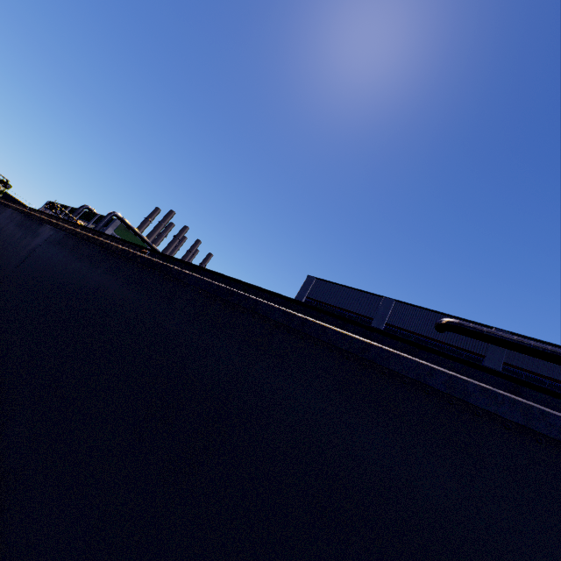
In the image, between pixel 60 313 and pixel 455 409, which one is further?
pixel 60 313

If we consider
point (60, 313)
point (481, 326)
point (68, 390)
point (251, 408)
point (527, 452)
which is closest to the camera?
point (527, 452)

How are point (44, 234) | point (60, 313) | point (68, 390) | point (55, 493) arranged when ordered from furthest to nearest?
point (44, 234), point (60, 313), point (68, 390), point (55, 493)

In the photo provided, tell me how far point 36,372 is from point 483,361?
24.1 metres

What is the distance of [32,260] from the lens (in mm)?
4742

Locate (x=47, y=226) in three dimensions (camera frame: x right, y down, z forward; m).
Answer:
(-4.49, -1.04, 5.41)

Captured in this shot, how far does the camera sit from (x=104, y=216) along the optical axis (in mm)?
51844

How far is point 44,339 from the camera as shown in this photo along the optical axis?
10.8 feet

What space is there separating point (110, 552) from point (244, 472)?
0.98m

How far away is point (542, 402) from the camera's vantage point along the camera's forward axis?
54.9 inches

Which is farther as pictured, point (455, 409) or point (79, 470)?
point (79, 470)

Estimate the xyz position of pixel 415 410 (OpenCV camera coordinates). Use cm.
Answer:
(74, 71, 154)

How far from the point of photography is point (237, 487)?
1659 millimetres

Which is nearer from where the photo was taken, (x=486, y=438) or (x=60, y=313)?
(x=486, y=438)

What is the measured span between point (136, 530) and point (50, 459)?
1130 millimetres

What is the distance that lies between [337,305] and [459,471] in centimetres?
2540

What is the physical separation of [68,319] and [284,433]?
304 cm

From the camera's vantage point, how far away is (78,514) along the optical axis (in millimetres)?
1941

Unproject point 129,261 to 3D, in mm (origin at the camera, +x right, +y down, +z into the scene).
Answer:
(-1914, -239, 3551)

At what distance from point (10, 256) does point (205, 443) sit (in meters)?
5.87

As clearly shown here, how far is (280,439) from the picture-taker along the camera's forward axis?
5.64 feet

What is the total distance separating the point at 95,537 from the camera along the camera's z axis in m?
1.81

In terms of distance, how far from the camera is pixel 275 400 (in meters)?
1.87
